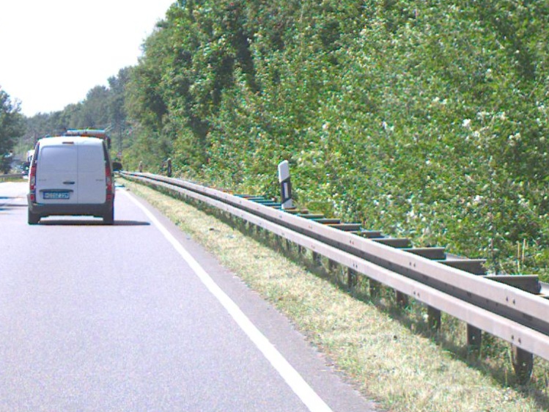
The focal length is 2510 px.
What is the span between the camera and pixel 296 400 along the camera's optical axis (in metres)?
14.9

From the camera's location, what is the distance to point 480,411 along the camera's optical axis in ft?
44.6

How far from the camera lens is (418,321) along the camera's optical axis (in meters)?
19.6

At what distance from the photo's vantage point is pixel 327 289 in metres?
25.1

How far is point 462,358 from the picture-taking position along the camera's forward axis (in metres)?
16.8

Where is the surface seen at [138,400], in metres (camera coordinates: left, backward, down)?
(0.81, -14.94, 1.15)

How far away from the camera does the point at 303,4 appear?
6583 centimetres

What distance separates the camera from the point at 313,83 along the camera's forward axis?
5696 cm

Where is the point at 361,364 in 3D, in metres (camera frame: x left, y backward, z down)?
(-0.58, -16.71, 1.04)

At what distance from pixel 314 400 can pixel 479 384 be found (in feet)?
3.33

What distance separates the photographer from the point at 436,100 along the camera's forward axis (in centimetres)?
3163

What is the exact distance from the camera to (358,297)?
76.4ft

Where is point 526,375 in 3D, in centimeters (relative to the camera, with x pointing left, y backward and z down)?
(-148, -1492, 99)
